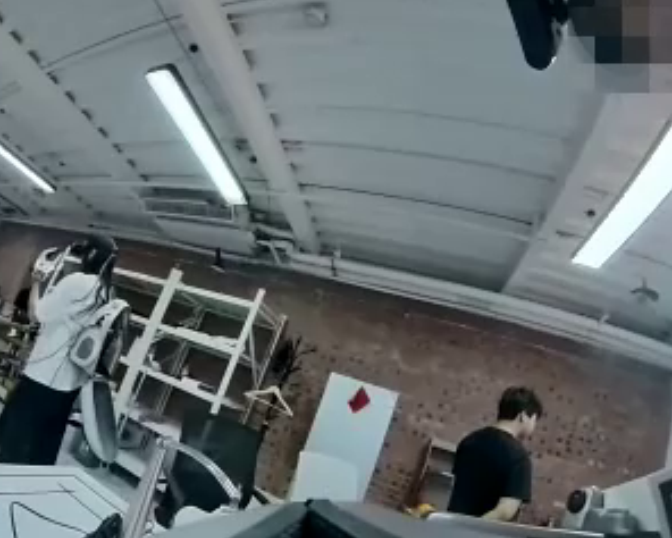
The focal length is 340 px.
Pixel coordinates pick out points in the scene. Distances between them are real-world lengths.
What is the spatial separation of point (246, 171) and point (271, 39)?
1308mm

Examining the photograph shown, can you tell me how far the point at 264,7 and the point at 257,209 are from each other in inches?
80.37

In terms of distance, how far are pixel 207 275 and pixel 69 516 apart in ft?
11.442

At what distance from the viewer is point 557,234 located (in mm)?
2275

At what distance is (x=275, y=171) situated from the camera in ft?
8.363

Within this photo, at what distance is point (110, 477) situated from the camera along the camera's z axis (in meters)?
2.124

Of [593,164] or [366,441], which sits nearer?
[593,164]

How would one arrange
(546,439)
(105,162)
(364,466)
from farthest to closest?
1. (105,162)
2. (546,439)
3. (364,466)

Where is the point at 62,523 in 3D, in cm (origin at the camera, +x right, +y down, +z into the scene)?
(-50.4, 45.7, 40.5)

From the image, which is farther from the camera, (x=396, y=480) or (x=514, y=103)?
(x=396, y=480)

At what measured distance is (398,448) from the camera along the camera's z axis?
257.7 centimetres

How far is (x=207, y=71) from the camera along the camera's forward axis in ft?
6.633

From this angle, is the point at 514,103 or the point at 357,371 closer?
the point at 514,103

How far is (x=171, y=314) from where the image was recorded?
350.8 cm

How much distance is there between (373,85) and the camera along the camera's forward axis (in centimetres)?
183.6

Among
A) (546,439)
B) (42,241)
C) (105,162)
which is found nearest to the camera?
(546,439)

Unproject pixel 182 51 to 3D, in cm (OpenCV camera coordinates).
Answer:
(-91.7, -141.0, 190.3)

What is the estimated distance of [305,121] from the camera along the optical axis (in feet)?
7.329

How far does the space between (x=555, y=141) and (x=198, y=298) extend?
9.808ft

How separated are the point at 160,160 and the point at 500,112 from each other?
2927 millimetres

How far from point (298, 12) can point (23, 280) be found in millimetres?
4928

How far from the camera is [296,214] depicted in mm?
3009

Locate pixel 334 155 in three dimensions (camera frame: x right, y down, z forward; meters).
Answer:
(-0.001, -0.818, 2.458)
